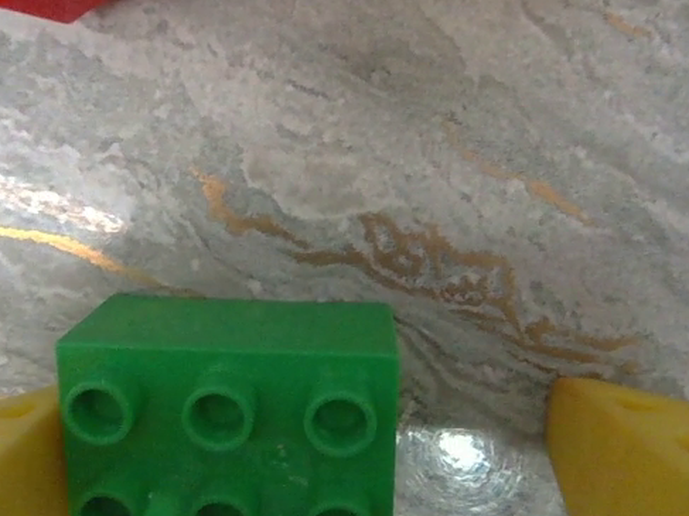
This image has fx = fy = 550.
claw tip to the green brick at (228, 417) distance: 23 mm
